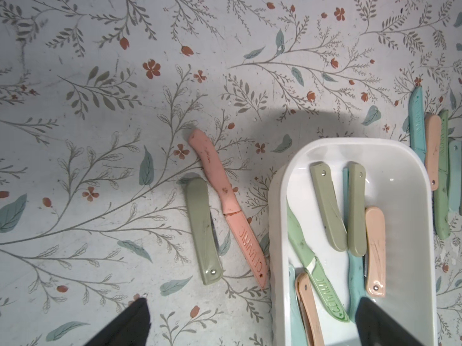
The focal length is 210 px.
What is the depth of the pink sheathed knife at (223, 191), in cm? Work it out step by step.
Actual size ~ 16.5 cm
Edges: (194, 130), (267, 280)
Size in the image = sqrt((267 - 194)**2 + (280 - 130)**2) = 167 px
Distance from the camera = focal length * actual size / size in the image = 210 * 16.5 / 167 = 20.7 cm
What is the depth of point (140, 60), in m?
0.203
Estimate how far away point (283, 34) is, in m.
0.244
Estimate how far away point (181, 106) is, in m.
0.213
